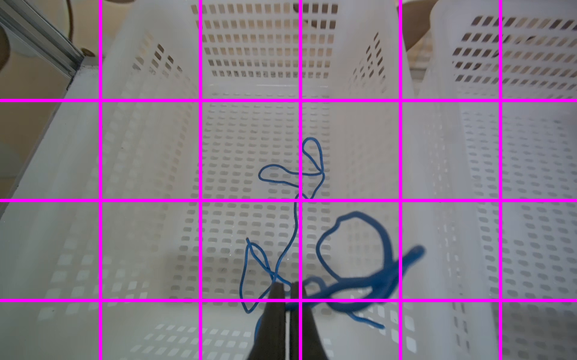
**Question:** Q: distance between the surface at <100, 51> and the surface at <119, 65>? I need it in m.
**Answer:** 0.26 m

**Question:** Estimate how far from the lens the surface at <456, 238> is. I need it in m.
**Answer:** 0.12 m

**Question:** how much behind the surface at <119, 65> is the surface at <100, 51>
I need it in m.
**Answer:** 0.17 m

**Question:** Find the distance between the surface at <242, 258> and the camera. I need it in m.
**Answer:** 0.22 m

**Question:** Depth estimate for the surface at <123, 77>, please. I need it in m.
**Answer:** 0.18 m

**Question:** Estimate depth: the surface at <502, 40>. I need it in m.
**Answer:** 0.21 m

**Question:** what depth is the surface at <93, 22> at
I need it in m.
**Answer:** 0.30 m

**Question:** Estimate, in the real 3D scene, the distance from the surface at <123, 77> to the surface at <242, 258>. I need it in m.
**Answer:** 0.20 m

